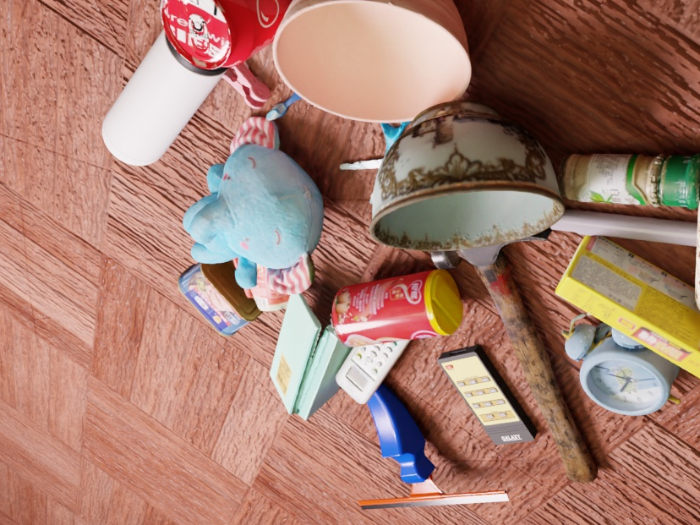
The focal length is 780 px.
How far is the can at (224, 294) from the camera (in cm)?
94.9
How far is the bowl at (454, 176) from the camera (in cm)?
63.5
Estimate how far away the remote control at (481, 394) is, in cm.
87.2
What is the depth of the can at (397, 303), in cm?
80.0
